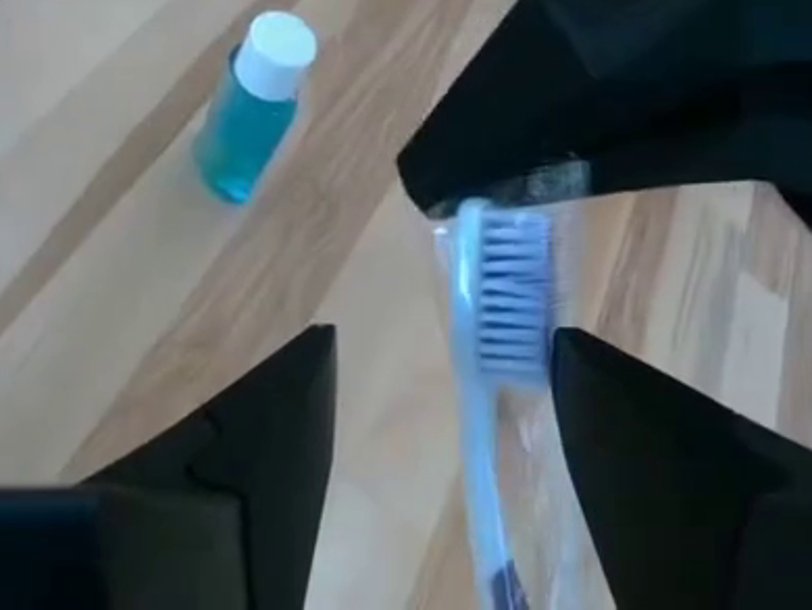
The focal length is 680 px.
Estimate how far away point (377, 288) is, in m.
0.304
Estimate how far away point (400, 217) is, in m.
0.325
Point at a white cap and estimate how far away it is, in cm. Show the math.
Pixel: (277, 55)
Opposite edges: (256, 94), (294, 17)
Size in pixels = sqrt((294 - 256)**2 + (94 - 17)**2) = 86 px
Actual size ~ 2.8 cm
Distance = focal length * actual size / size in pixels = 680 * 2.8 / 86 = 22.1 cm
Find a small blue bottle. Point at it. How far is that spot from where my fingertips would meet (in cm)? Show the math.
Where the fingertips would meet: at (446, 354), depth ~ 10.9 cm
Small blue bottle: at (252, 107), depth ~ 23.4 cm
Ahead = object depth - fingertip depth = 23.4 - 10.9 = 12.5 cm
Right of the fingertips ~ -5.5 cm
Down from the fingertips ~ -6.4 cm
Distance = sqrt(ahead**2 + right**2 + down**2) = sqrt(12.5**2 + (-5.5)**2 + (-6.4)**2) = 15.1 cm
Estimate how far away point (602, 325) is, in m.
0.356
